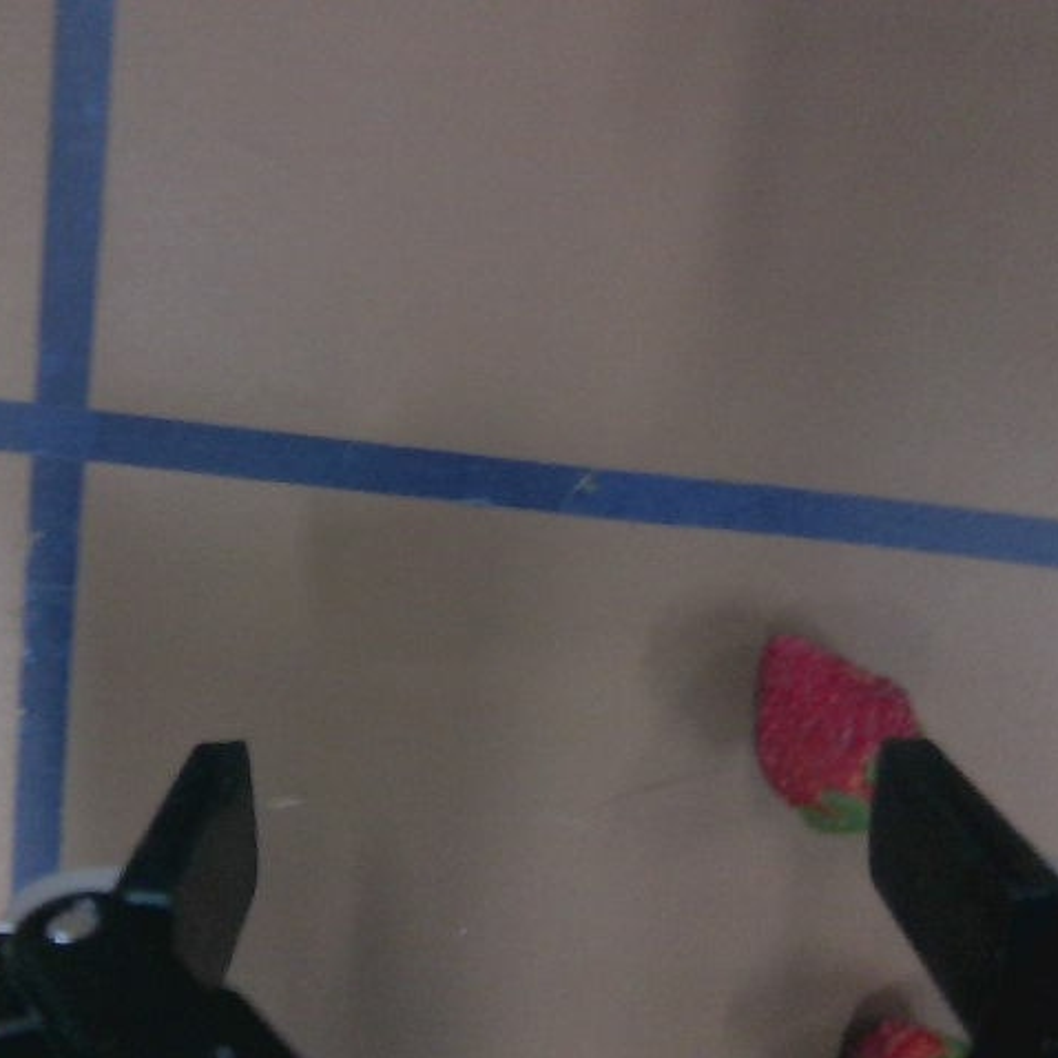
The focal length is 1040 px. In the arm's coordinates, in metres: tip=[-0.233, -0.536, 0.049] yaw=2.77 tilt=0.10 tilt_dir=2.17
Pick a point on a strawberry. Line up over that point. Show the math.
Strawberry: at (828, 716)
Spot straight below the gripper: (526, 649)
Offset right in the picture ≈ 0.055 m
Offset up in the picture ≈ -0.008 m
Picture right, in the arm's axes = (cos(yaw), sin(yaw)) = (cos(2.77), sin(2.77)) = (-0.932, 0.363)
Picture up, in the arm's axes = (-sin(yaw), cos(yaw)) = (-0.363, -0.932)
Move = offset right × picture right + offset up × picture up = 0.055 × (-0.932, 0.363) + (-0.008) × (-0.363, -0.932) = (-0.048, 0.027) m
Goal = tip + move = (-0.233, -0.536) + (-0.048, 0.027) = (-0.281, -0.509) m
Length of the move = √((-0.048)² + 0.027²) = 0.055 m
Lined up to begin with (within 0.02 m)? 0.055 ≥ 0.02, so no
